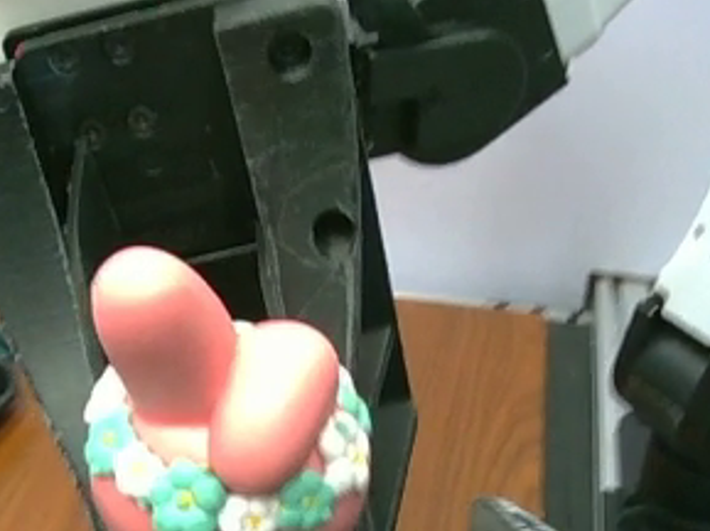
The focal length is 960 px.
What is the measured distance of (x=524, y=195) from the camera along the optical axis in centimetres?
80.1

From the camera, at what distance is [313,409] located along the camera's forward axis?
12.9cm

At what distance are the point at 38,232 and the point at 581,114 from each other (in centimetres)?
64.1

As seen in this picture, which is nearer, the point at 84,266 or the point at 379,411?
the point at 84,266

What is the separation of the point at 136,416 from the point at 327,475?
2.8 centimetres

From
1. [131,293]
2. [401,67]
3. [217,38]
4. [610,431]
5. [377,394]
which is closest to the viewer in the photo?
[131,293]

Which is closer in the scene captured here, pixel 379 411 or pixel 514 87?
pixel 379 411

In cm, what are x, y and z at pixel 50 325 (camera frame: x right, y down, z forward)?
(-5.6, 1.1, 17.2)

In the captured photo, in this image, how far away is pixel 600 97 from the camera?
754 mm

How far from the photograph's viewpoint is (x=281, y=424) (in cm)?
12.6

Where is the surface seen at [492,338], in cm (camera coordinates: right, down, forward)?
(10.5, 5.7, 74.7)

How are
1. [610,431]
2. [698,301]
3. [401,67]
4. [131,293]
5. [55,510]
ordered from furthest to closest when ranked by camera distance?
[610,431] > [55,510] > [698,301] > [401,67] > [131,293]

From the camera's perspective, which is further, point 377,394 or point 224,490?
point 377,394

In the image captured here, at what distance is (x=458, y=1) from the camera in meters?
0.282

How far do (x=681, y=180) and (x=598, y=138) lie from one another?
7.4cm

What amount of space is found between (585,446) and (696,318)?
19.2 centimetres

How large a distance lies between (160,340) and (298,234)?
0.191 ft

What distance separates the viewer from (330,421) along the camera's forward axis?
0.136 m

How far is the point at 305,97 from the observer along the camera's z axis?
0.567 ft

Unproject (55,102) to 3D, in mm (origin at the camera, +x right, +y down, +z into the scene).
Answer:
(-57, -31, 182)

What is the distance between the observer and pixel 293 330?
13.4cm

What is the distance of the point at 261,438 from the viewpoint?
125mm

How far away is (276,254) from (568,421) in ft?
1.707
